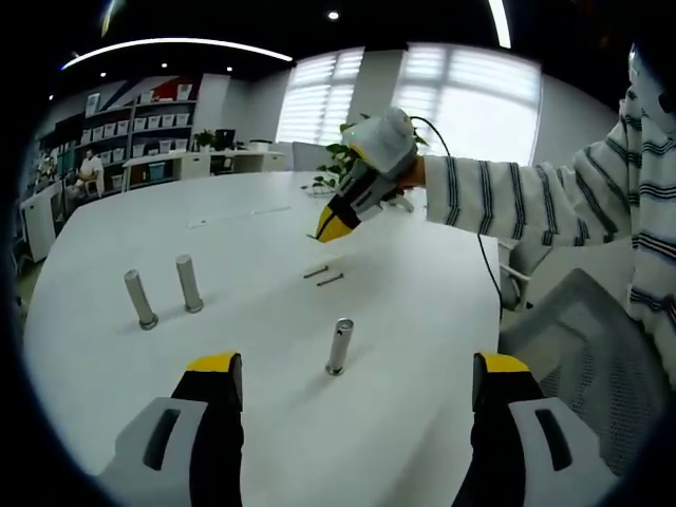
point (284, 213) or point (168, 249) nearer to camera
point (168, 249)
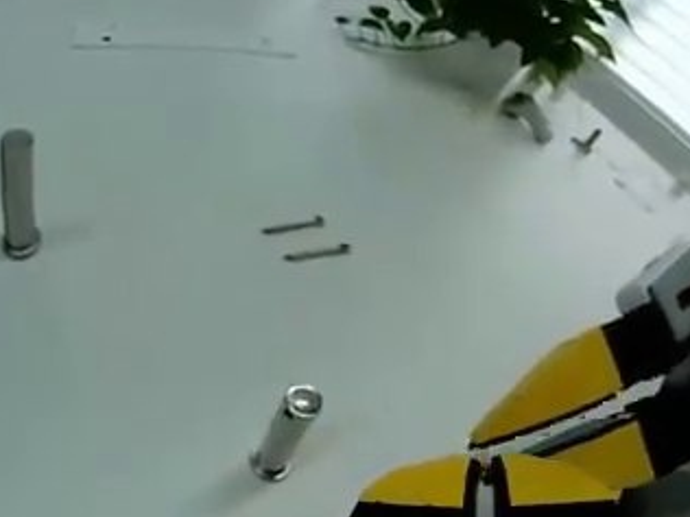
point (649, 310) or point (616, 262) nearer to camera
point (649, 310)
